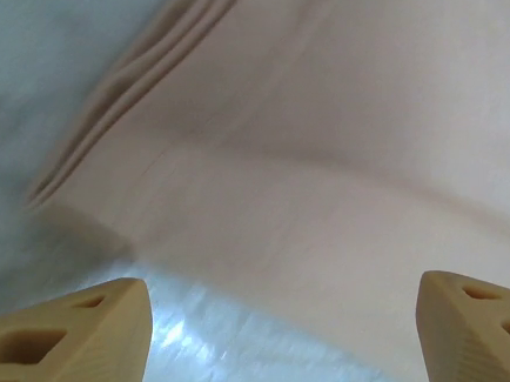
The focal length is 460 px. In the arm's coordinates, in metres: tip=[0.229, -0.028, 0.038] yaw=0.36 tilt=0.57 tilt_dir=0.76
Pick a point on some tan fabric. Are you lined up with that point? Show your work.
Tan fabric: pixel (375, 84)
Where the gripper would land: (228, 242)
Gap right in the picture ≈ 0.044 m
Gap up in the picture ≈ 0.037 m
Picture right, in the arm's axes = (cos(yaw), sin(yaw)) = (cos(0.36), sin(0.36)) = (0.936, 0.352)
Picture up, in the arm's axes = (-sin(yaw), cos(yaw)) = (-0.352, 0.936)
Move = gap right × picture right + gap up × picture up = 0.044 × (0.936, 0.352) + 0.037 × (-0.352, 0.936) = (0.028, 0.050) m
Goal = tip + move = (0.229, -0.028) + (0.028, 0.050) = (0.257, 0.022) m
Length of the move = √(0.028² + 0.050²) = 0.057 m
Lined up (within 0.02 m)? 0.057 ≥ 0.02, so no
